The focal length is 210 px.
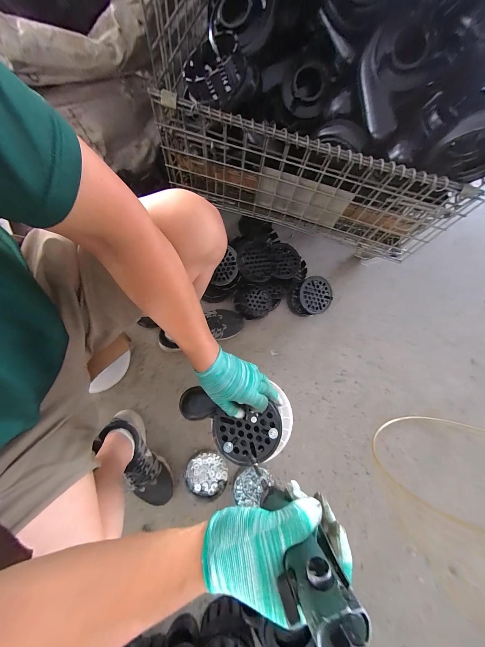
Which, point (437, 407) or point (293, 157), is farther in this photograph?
point (437, 407)

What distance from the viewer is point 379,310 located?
835 millimetres

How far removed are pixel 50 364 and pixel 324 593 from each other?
0.363 m

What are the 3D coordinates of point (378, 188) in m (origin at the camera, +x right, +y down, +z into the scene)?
(0.327, -0.326, 0.516)

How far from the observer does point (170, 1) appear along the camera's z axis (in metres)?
0.438

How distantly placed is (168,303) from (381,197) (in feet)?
1.932

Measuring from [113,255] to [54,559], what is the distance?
0.325 metres

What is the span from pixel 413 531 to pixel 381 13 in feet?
4.256

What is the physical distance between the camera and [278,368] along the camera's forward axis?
2.484ft

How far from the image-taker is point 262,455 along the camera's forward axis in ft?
1.354

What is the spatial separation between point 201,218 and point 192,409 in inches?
15.06

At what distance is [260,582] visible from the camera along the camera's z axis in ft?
0.620

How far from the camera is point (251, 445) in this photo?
0.419 metres

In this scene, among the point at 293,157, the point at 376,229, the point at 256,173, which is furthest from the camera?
the point at 376,229

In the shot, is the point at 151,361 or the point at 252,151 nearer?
the point at 252,151

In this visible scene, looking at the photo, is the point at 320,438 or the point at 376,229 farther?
the point at 320,438

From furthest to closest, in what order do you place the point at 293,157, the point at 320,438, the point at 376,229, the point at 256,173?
the point at 320,438, the point at 376,229, the point at 256,173, the point at 293,157

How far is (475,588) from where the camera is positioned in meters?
0.660

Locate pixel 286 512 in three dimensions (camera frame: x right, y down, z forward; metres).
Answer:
(0.043, 0.183, 0.207)

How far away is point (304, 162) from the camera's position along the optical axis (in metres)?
0.499

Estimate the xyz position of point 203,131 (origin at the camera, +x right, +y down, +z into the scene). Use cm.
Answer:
(-9.0, -45.0, 50.2)

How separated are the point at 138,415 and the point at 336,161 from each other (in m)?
0.878

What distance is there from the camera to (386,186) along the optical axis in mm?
507
